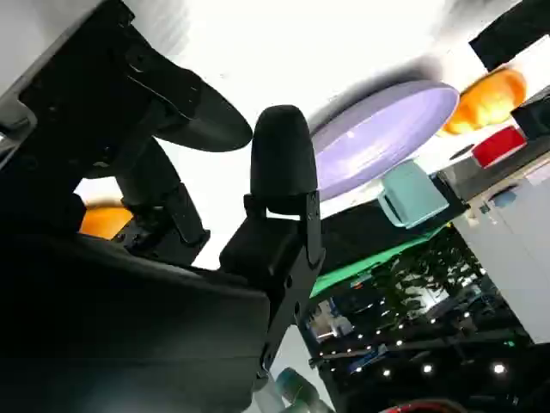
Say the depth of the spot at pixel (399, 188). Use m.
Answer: 0.55
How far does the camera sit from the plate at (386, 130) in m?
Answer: 0.36
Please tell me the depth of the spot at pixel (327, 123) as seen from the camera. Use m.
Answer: 0.28
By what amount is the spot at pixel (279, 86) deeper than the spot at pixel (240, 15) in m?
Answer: 0.06
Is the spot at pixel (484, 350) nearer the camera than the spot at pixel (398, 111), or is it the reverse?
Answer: spot at pixel (398, 111)
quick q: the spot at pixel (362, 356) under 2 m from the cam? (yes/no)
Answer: No.
